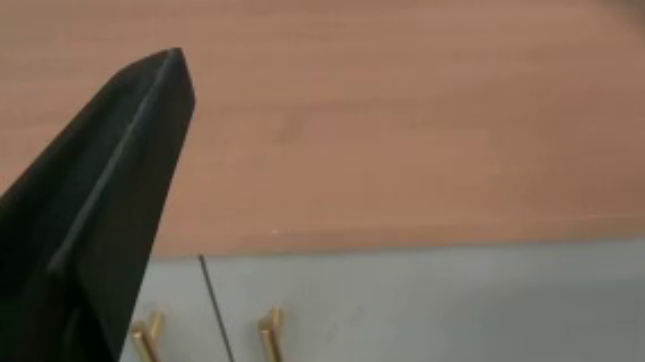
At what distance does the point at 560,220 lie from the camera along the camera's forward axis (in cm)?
42.1

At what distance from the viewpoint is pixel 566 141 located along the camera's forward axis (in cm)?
46.7

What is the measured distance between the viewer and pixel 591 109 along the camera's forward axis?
0.487 meters

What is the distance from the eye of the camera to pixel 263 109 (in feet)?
1.714

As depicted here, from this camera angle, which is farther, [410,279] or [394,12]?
[394,12]

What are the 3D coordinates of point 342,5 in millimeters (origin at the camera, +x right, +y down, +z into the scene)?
(18, -149, 619)

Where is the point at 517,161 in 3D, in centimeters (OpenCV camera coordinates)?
(12.3, -1.2, 45.8)

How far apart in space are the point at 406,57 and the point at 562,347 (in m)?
0.243

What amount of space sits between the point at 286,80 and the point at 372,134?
92mm

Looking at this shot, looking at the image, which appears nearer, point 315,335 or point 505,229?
point 505,229

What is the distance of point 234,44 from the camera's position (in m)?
0.588

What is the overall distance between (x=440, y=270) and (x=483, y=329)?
0.078 m

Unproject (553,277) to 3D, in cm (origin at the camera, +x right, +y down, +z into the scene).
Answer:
(14.9, 6.2, 46.9)

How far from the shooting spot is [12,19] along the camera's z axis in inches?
25.59

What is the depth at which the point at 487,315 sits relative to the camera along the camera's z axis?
0.505m

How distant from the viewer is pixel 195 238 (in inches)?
17.47

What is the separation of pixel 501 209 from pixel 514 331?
0.129 m

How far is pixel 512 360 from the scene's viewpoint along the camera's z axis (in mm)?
552

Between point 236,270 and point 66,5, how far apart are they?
326 mm

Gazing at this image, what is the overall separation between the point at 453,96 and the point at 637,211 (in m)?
0.153
